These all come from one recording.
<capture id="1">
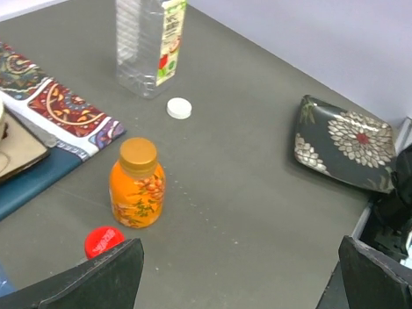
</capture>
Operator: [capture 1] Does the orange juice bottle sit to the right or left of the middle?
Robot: Left
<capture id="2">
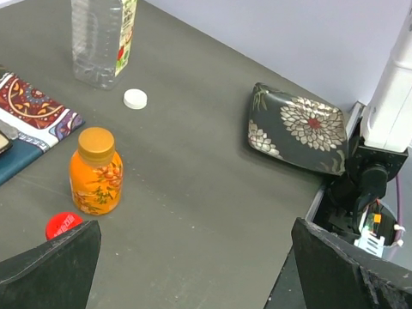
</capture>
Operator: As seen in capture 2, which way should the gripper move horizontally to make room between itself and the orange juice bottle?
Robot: Right
